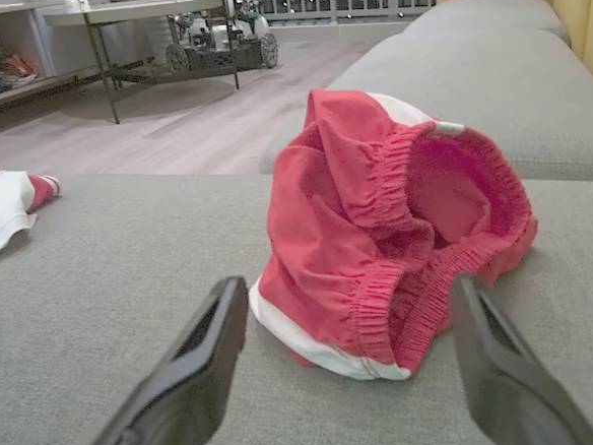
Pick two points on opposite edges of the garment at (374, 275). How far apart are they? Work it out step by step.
True span ≈ 13.5 cm
Endpoints: (337, 372), (436, 120)
Apparent span = sqrt((436 - 337)^2 + (372 - 120)^2) = 271 px
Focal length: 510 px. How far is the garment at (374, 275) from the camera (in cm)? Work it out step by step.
Depth = focal length * true span / apparent span = 510 * 13.5 / 271 = 25.4 cm
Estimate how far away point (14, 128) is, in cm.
227.8
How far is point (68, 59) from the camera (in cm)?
248.6
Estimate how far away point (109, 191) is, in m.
0.53
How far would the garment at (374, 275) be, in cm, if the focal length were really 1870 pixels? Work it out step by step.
Depth = focal length * true span / apparent span = 1870 * 13.5 / 271 = 93.2 cm
